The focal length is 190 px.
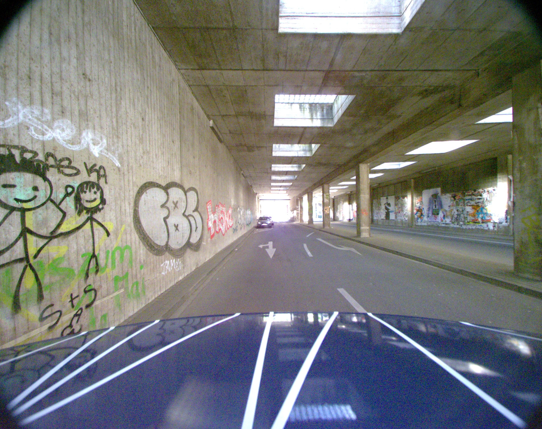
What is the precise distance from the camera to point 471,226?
12697mm

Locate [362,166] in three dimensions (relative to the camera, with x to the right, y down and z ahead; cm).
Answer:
(498, -276, 1042)

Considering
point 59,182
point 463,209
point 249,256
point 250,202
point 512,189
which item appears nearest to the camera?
point 59,182

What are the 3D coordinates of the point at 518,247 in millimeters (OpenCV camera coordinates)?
(4925, 609, 3802)

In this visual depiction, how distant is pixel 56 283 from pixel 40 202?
0.80 metres

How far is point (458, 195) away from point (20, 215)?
19.4 meters

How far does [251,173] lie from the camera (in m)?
15.3

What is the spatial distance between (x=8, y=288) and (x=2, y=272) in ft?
0.51

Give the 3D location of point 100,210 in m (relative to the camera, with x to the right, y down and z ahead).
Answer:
(-2.16, -0.08, 2.40)

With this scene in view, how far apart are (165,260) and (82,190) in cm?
206

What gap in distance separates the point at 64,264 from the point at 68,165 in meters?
1.04

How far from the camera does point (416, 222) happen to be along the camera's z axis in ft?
56.9

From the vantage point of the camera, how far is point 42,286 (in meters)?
1.78

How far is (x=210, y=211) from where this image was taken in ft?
22.2

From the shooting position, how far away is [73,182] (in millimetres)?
2078

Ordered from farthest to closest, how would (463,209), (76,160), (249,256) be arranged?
1. (463,209)
2. (249,256)
3. (76,160)

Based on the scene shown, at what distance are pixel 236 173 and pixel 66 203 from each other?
1065cm

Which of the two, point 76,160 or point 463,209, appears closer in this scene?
point 76,160

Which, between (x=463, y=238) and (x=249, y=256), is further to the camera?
(x=463, y=238)

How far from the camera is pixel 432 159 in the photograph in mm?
12237

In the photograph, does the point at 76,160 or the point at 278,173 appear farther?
the point at 278,173

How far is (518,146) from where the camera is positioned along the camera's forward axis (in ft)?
12.4

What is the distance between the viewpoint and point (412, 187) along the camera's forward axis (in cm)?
1760
